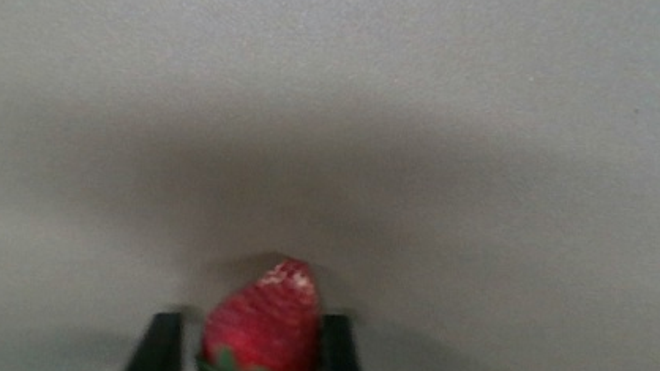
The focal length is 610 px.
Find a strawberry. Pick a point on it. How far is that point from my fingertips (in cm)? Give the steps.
Where the fingertips would meet: at (249, 350), depth ≈ 16.4 cm
Strawberry: at (259, 337), depth ≈ 13.5 cm
Ahead = object depth - fingertip depth = 13.5 - 16.4 = -2.9 cm
Right of the fingertips ≈ 0.4 cm
Down from the fingertips ≈ -1.4 cm
Straight-line distance = sqrt(ahead^2 + right^2 + down^2) = sqrt((-2.9)^2 + 0.4^2 + (-1.4)^2) = 3.2 cm
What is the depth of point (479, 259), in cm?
15.8
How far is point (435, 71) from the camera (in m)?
0.150
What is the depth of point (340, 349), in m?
0.140
